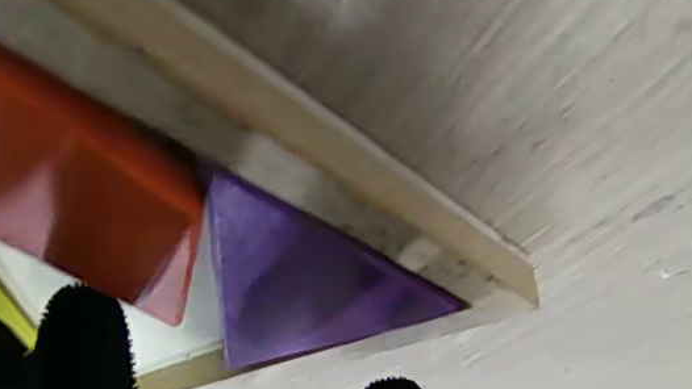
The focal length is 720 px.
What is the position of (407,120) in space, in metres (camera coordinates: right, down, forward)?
(0.009, -0.011, 0.115)

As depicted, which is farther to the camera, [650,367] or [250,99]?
[650,367]

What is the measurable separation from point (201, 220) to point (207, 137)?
0.018 m

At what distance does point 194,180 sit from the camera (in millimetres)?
107

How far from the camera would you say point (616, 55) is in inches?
4.11

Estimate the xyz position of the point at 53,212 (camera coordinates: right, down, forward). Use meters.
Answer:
(-0.044, 0.003, 0.105)

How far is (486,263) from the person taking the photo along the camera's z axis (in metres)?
0.134

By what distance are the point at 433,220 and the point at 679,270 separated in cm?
7.1

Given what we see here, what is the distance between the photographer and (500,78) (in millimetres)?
107

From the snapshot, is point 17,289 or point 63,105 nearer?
point 63,105

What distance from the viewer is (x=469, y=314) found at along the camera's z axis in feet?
0.488

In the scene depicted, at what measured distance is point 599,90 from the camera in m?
0.110

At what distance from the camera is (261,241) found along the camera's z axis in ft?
0.396

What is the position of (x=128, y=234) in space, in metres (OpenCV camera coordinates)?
(-0.034, 0.006, 0.111)

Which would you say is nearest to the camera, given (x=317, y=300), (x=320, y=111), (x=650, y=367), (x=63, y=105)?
(x=63, y=105)

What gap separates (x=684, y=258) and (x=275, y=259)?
0.090m

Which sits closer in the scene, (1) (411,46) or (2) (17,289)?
(1) (411,46)

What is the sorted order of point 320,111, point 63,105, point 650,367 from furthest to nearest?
point 650,367
point 320,111
point 63,105

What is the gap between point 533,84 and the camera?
0.109 meters

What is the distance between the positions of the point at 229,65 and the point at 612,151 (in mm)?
66

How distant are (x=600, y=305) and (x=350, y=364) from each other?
0.239 ft

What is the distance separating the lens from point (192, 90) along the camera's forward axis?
9.2 cm
